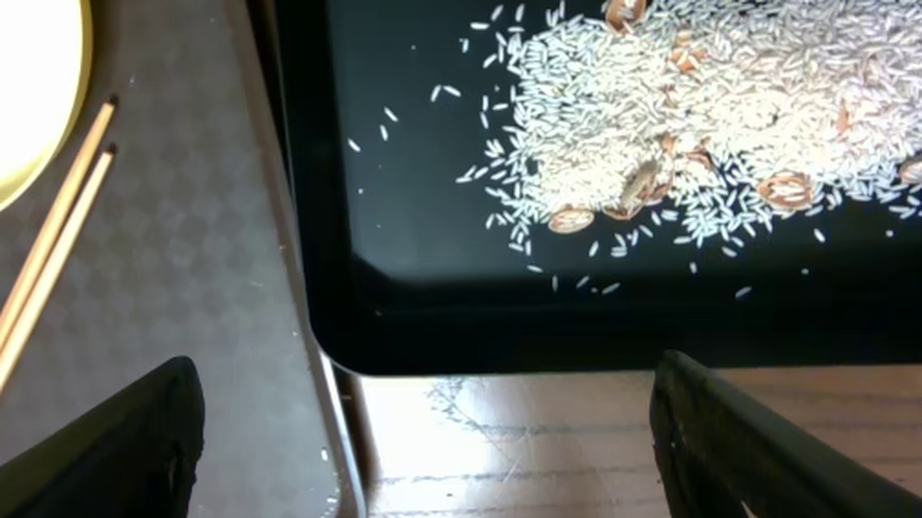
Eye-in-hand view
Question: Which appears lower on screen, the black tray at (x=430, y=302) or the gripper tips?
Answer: the gripper tips

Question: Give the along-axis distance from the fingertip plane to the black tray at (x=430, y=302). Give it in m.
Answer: 0.144

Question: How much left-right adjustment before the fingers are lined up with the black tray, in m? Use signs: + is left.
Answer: -0.006

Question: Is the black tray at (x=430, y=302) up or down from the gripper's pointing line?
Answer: down

